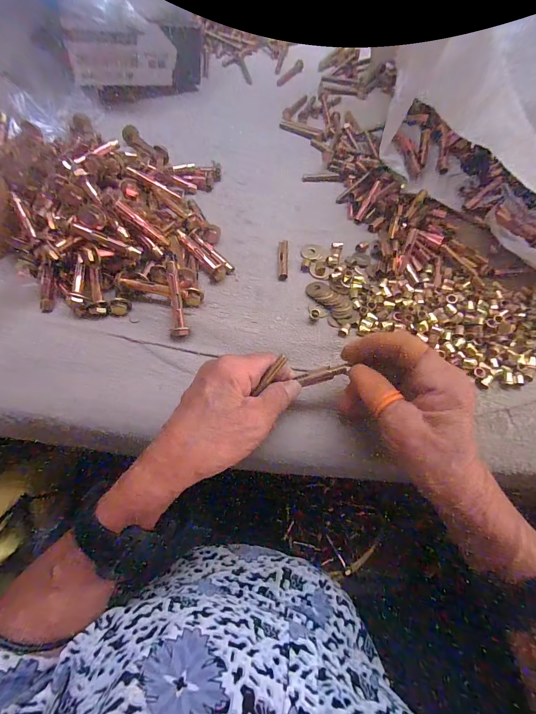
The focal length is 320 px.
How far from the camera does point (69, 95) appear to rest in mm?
373

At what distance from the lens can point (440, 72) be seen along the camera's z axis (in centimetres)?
30.7

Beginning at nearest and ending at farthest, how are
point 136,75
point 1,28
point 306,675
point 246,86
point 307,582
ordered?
point 306,675 < point 307,582 < point 1,28 < point 136,75 < point 246,86

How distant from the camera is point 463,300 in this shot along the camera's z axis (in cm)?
30.5

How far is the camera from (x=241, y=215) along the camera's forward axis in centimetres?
36.2

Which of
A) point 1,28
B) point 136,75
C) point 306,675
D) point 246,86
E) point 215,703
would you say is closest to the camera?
point 215,703

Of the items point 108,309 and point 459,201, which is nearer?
point 108,309

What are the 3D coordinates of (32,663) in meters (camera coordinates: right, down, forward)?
(-0.137, 0.178, 0.184)

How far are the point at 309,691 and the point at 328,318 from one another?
269mm

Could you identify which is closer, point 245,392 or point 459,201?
point 245,392

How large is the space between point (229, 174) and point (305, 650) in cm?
46.3

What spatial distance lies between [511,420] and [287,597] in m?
0.243

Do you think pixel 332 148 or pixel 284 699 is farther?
pixel 332 148

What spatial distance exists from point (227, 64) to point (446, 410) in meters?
0.584

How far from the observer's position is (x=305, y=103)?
44.6 centimetres

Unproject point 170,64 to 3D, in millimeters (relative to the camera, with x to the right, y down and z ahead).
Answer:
(-126, -379, 411)

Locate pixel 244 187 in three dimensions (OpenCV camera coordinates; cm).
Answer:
(-2.8, -20.5, 38.1)

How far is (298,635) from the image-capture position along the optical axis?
22.3 cm

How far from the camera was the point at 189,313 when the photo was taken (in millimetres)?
296

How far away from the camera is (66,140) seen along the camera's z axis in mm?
338

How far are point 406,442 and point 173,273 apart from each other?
0.222m

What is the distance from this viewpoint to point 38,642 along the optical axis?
0.189 metres

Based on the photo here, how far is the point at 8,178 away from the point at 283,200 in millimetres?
269
